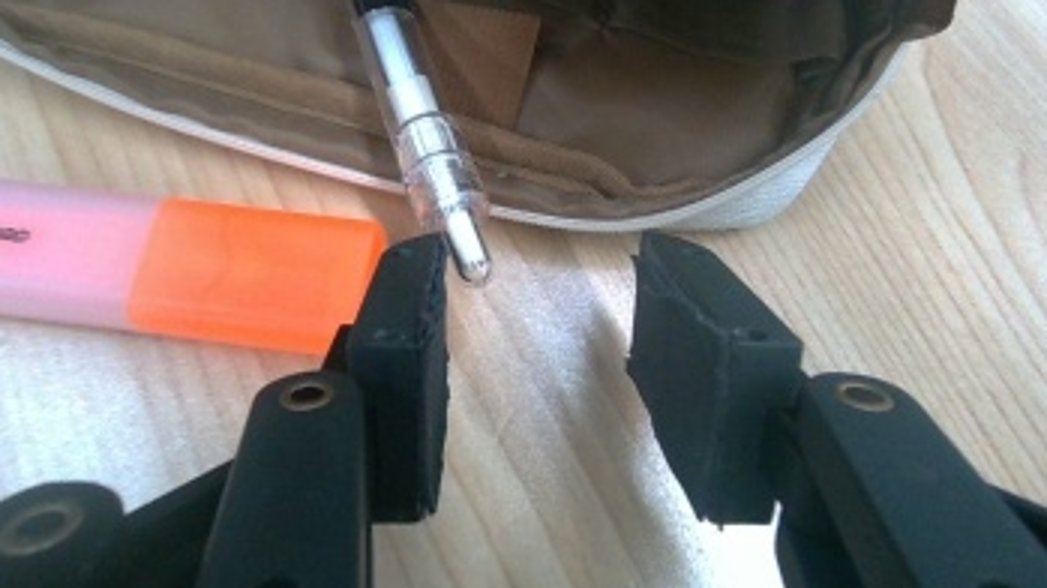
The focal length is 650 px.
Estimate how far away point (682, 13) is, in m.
0.133
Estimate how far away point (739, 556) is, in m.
0.108
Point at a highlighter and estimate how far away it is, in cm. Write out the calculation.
Position in the image: (175, 268)
Edges: (104, 324), (119, 196)
Size in pixels = sqrt((119 - 104)**2 + (324 - 196)**2) = 129 px
Actual size ~ 2.3 cm
Depth = focal length * actual size / size in pixels = 650 * 2.3 / 129 = 11.6 cm
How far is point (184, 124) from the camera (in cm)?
12.9
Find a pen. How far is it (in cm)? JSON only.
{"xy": [439, 172], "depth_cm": 9.5}
